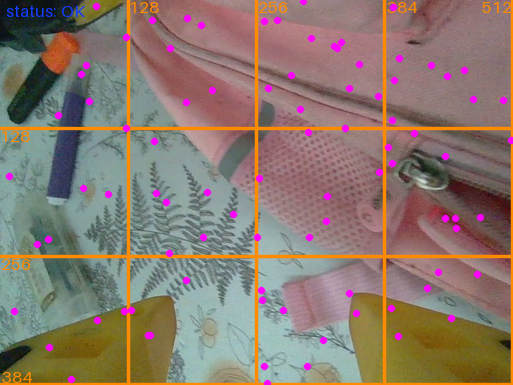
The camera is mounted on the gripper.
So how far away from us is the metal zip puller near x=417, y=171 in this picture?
10.3 cm

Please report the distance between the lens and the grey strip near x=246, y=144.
15.1 cm

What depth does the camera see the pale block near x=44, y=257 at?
24.6 cm

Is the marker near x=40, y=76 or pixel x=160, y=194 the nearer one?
pixel x=160, y=194

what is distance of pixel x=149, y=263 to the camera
22.2 cm

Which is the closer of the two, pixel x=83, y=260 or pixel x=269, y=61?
pixel x=269, y=61

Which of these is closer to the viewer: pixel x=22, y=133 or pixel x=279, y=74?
pixel x=279, y=74

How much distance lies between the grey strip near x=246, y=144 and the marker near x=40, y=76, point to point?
26.6 cm

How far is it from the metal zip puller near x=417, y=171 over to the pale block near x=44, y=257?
27.1 cm

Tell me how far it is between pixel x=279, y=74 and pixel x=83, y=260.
22.3 cm

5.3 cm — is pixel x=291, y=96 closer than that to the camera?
no

